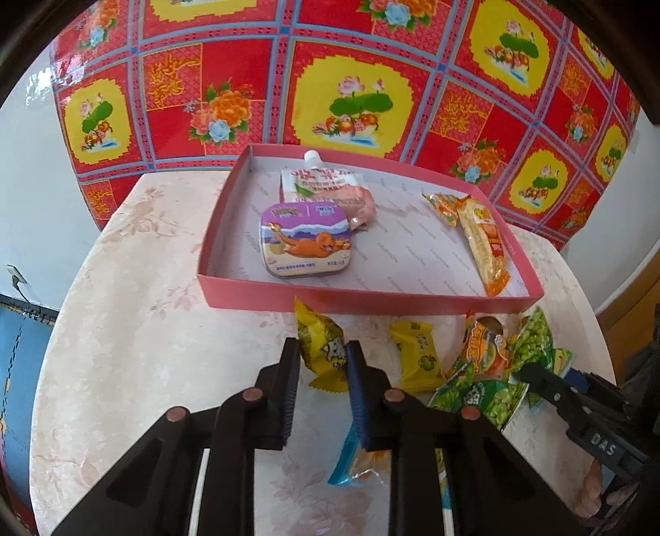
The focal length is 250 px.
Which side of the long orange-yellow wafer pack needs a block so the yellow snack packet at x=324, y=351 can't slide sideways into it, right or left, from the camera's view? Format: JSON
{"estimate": "left"}
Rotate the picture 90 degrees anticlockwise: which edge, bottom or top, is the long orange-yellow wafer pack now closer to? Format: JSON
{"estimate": "top"}
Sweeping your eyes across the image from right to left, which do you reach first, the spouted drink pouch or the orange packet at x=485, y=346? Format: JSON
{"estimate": "the orange packet"}
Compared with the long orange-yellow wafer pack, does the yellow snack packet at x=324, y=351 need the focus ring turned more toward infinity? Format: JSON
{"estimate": "no"}
